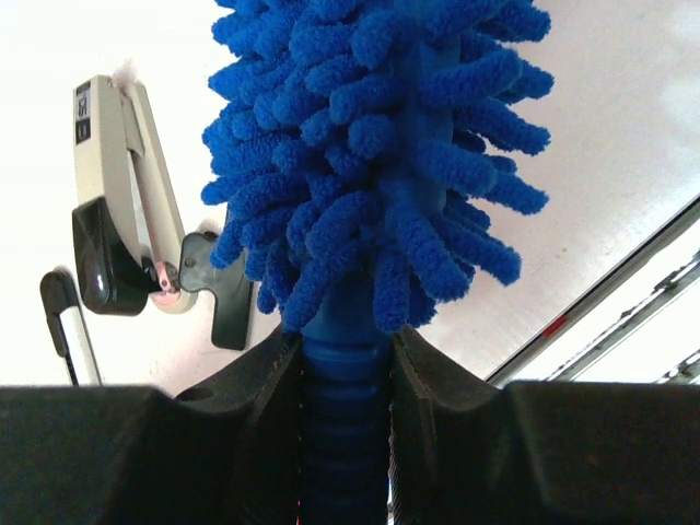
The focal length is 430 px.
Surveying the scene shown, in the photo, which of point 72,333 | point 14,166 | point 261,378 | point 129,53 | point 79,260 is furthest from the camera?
point 14,166

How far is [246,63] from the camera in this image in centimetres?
11.0

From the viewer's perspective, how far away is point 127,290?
9.31 inches

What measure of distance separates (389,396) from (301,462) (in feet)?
0.09

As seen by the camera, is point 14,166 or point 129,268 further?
point 14,166

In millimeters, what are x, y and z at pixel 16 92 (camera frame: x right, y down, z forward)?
(-260, -132, 331)

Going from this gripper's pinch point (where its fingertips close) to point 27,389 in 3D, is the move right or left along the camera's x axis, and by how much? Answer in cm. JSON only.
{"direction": "left", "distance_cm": 2.4}

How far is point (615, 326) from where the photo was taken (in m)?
0.19

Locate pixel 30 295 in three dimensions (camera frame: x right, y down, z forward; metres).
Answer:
(-0.258, 0.027, 0.342)

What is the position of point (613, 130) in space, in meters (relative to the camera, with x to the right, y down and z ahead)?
(0.115, -0.057, 0.186)

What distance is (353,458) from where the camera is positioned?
107 millimetres

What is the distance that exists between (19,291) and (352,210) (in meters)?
0.37

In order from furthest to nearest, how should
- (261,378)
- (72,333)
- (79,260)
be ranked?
(72,333) → (79,260) → (261,378)

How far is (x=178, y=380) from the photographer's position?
28.9cm

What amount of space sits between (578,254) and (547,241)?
1.4cm

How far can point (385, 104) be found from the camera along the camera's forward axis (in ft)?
0.29

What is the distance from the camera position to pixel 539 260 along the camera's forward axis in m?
0.20

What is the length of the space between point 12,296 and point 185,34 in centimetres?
25.9

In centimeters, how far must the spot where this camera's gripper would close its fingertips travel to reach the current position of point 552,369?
11.6

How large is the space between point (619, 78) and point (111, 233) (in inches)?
10.26

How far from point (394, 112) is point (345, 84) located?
12 millimetres

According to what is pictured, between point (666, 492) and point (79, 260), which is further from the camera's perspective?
point (79, 260)

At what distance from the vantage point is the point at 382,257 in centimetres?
9.7

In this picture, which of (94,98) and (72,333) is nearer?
(94,98)

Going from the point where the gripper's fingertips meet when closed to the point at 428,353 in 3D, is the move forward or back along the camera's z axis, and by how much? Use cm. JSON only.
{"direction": "back", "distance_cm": 4.9}

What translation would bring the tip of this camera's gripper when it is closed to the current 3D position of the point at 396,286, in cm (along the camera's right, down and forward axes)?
(1.2, -1.3, -5.5)

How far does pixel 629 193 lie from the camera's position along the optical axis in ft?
0.61
